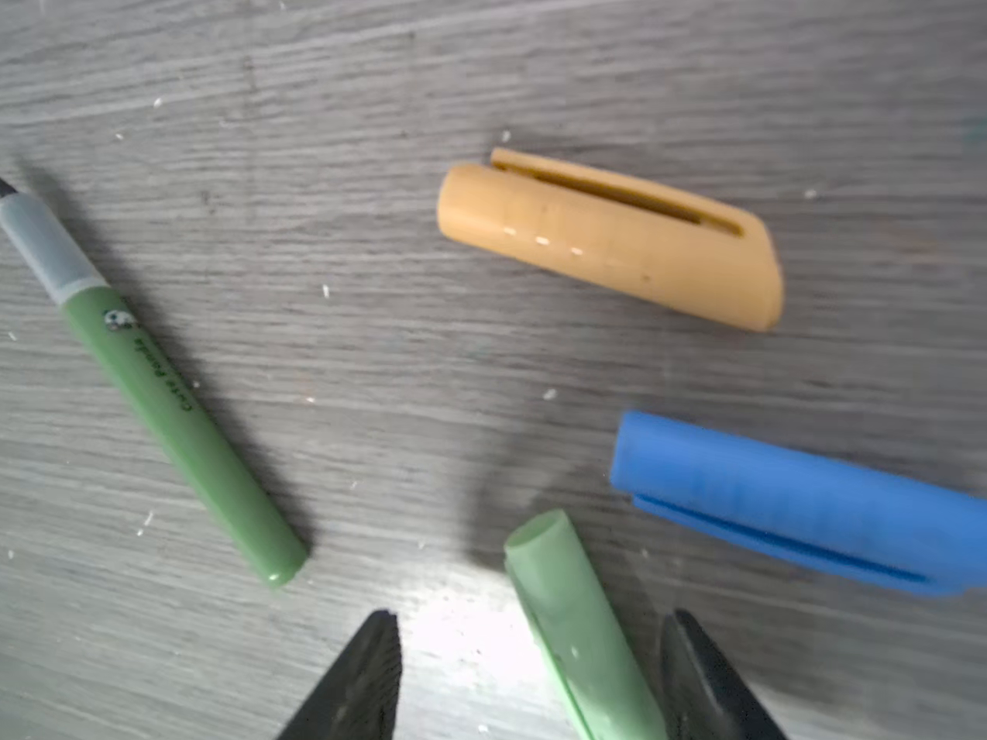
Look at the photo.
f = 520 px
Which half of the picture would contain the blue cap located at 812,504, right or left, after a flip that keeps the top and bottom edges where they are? left
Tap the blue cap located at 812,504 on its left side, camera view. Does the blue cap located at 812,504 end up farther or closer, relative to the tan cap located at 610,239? farther
